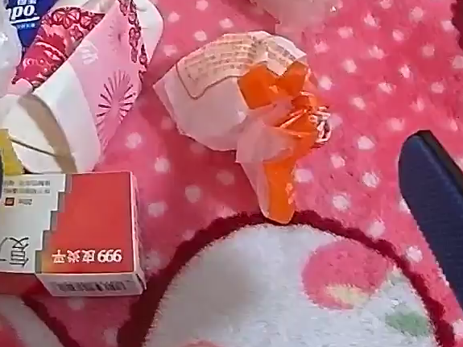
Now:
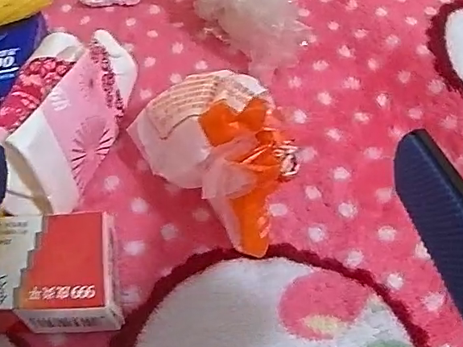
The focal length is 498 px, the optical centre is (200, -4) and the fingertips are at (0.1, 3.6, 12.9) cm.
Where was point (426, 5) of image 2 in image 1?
out of view
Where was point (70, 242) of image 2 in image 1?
[95, 203]
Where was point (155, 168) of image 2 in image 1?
[182, 128]
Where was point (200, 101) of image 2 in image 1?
[238, 61]
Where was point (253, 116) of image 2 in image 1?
[292, 80]
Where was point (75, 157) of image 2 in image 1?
[100, 113]
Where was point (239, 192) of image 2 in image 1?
[276, 157]
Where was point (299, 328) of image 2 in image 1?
[321, 296]
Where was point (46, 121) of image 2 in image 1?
[75, 74]
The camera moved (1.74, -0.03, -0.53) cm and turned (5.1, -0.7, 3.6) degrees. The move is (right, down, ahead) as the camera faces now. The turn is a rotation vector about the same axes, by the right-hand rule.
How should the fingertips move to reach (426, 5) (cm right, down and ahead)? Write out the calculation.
Same point in image 1: out of view, so can't triangulate
Estimated depth ~ 25.9 cm
Right of the camera ~ 12.7 cm
Down from the camera ~ 0.5 cm
Offset = (right, down, depth) - fingertips = (12.7, 0.5, 25.9) - (0.1, 3.6, 12.9) = (12.6, -3.1, 13.0) cm
Would closing now pinch that exact spot? no
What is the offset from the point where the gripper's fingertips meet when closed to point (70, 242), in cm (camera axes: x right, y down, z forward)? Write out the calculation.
Same point in image 1: (95, 203)
Lens distortion: too large to triangulate
Estimated depth ~ 15.9 cm
Right of the camera ~ -4.7 cm
Down from the camera ~ 8.9 cm
Offset = (right, down, depth) - fingertips = (-4.7, 8.9, 15.9) - (0.1, 3.6, 12.9) = (-4.8, 5.3, 3.0) cm
Would closing now pinch that exact spot? no
